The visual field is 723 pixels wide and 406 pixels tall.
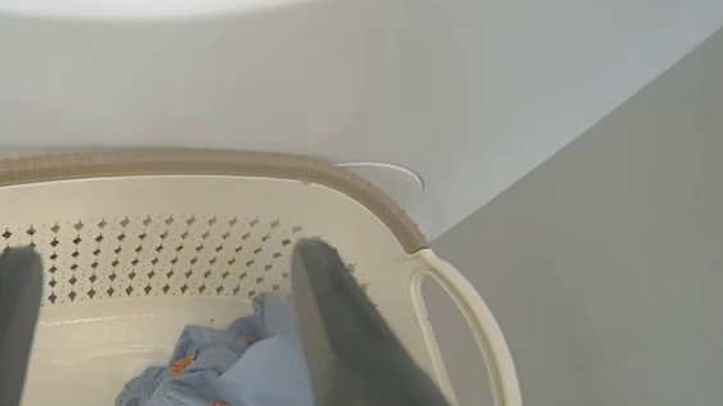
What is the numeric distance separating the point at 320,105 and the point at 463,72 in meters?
0.062

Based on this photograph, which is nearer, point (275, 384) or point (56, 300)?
point (275, 384)

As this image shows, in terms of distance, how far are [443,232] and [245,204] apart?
0.185 meters

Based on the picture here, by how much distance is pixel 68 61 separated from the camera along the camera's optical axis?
0.728ft

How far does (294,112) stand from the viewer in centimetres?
29.5

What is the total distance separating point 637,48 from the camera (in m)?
0.305

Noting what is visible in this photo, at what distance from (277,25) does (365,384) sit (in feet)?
0.579

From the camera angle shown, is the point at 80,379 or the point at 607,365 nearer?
the point at 80,379

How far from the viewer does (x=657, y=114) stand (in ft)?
2.374

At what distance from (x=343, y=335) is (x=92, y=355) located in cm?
31.9

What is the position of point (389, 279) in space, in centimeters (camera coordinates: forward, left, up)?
(34.1, -1.3, -3.8)

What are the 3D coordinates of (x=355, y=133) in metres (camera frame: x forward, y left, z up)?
(0.323, 0.003, 0.034)

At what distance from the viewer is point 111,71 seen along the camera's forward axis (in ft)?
0.764

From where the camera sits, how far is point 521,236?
0.562 meters

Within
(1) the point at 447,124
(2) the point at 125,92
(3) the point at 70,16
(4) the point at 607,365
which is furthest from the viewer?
(4) the point at 607,365

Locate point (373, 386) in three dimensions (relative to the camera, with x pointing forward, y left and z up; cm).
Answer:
(8.4, -0.1, -2.2)

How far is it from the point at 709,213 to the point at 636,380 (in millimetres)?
215

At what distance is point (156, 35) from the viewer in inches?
8.70

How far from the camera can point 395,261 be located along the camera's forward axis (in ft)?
1.109

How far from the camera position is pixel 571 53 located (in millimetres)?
297

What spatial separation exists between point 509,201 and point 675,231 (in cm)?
17.2

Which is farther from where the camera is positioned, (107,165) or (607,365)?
(607,365)

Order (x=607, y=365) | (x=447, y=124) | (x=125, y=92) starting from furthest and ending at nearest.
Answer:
(x=607, y=365) → (x=447, y=124) → (x=125, y=92)
